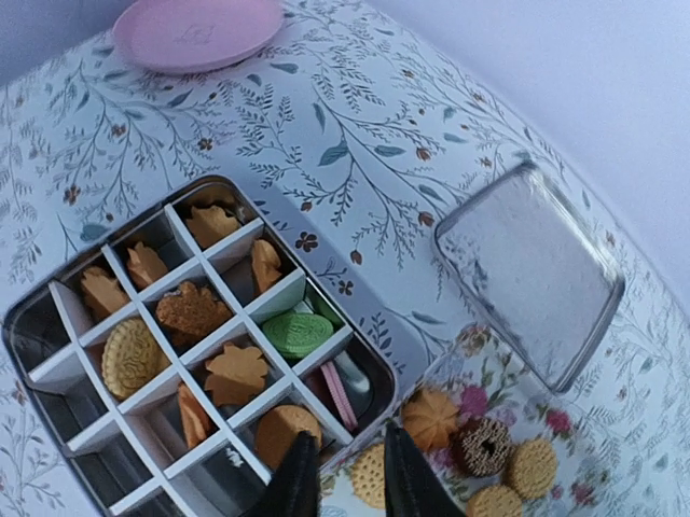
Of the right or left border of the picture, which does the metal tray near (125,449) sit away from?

right

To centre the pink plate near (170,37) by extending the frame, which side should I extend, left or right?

left

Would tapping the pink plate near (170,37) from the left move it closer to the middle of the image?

yes

